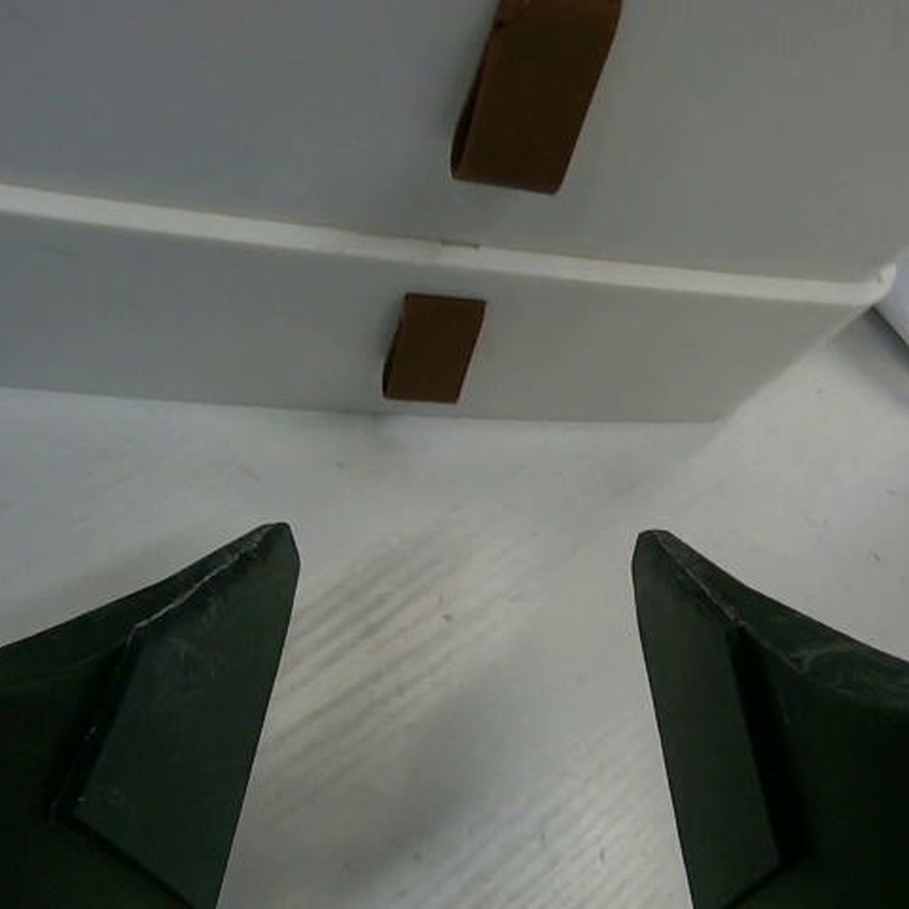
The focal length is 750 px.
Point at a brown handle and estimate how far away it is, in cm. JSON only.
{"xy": [550, 46], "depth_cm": 12.3}
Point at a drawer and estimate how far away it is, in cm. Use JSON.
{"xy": [33, 288], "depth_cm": 16.8}
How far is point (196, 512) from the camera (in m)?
0.20
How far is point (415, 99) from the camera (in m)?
0.13
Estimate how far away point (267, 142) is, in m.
0.14
